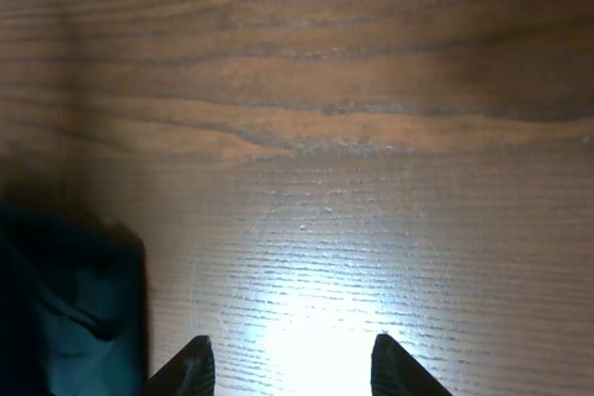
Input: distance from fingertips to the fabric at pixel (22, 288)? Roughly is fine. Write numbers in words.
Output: Two hundred five millimetres
